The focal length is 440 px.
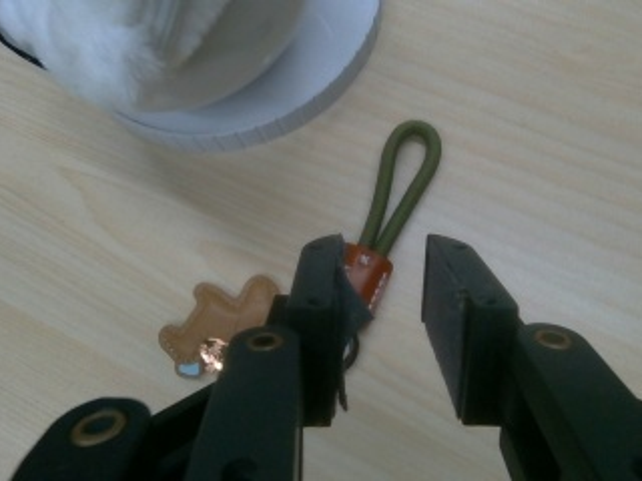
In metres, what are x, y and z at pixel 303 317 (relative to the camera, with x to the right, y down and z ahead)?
(-0.003, 0.013, 0.076)

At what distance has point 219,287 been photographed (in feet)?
0.687

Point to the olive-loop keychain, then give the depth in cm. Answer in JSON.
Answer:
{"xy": [400, 197], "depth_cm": 20.6}

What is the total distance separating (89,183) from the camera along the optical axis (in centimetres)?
23.0

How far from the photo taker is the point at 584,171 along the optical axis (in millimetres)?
197

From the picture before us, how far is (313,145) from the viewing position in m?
0.217

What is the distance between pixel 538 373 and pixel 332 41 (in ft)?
0.629

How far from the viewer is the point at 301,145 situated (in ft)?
0.715

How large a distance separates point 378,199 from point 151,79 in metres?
0.116

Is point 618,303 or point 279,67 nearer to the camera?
point 618,303

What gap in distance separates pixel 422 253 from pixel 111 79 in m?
0.140

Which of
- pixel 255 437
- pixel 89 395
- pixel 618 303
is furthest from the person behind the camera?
pixel 89 395

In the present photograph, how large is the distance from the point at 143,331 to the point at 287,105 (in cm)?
12.8

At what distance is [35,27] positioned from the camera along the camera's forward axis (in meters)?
0.146

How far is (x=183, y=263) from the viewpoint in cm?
21.5

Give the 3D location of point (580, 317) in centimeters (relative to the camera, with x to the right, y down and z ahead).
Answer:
(11.4, 3.4, 18.5)

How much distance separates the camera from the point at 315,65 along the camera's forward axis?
21.0cm

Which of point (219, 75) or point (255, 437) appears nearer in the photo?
point (255, 437)
